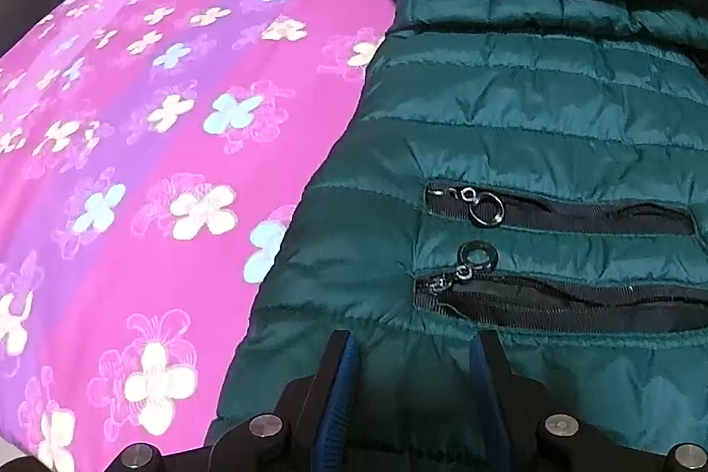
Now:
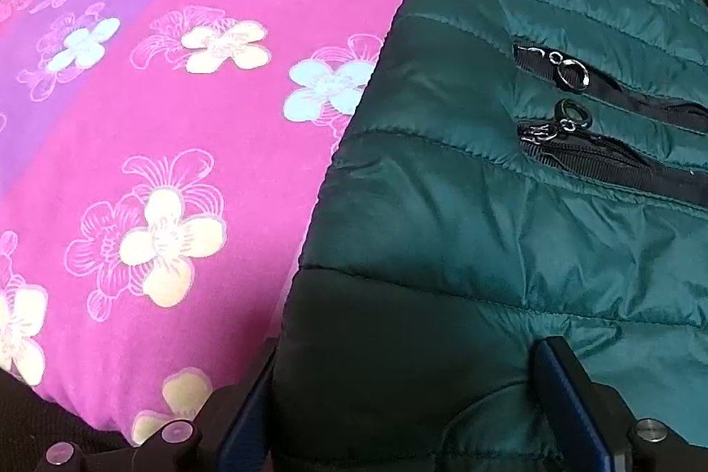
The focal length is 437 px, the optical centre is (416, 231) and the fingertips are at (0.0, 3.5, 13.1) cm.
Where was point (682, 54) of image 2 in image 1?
[642, 140]
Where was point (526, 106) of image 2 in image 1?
[428, 256]
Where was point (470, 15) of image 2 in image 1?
[372, 172]
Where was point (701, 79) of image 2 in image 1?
[661, 165]
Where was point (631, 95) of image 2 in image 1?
[564, 211]
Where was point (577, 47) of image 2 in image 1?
[500, 173]
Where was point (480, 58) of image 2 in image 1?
[378, 217]
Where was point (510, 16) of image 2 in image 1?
[422, 159]
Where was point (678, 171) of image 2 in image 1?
[612, 290]
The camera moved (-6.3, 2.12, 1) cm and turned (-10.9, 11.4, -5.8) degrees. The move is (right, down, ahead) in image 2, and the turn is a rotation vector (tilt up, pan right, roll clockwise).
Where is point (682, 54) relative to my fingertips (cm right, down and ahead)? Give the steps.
In image 1: (642, 140)
Lens distortion: too large to triangulate
Estimated depth ~ 18.3 cm
Right of the camera ~ 13.9 cm
Down from the camera ~ -9.2 cm
Offset = (right, down, depth) - fingertips = (13.9, -9.2, 18.3) - (0.0, 3.5, 13.1) = (13.9, -12.7, 5.2) cm
Would the fingertips close on that exact spot? no
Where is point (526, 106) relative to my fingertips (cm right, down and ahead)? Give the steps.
In image 1: (428, 256)
Lens distortion: small
With the camera's turn undone = (428, 256) rotated by (10.9, -11.4, 5.8) degrees = (342, 169)
Disparity in x = 342 - 526 = -184 px
Pixels from centre = 342 - 416 = -74 px
Depth = (focal length * move right - pixels from centre * move ahead) / disparity = (437 * (-6.3) - (-74) * 1) / (-184) = (-2753.1 - (-74)) / (-184) = -2679.1 / (-184) = 14.6 cm
Right of the camera ~ 3.9 cm
Down from the camera ~ -4.4 cm
Offset = (right, down, depth) - fingertips = (3.9, -4.4, 14.6) - (0.0, 3.5, 13.1) = (3.9, -7.9, 1.5) cm
Would the fingertips close on that exact spot? no
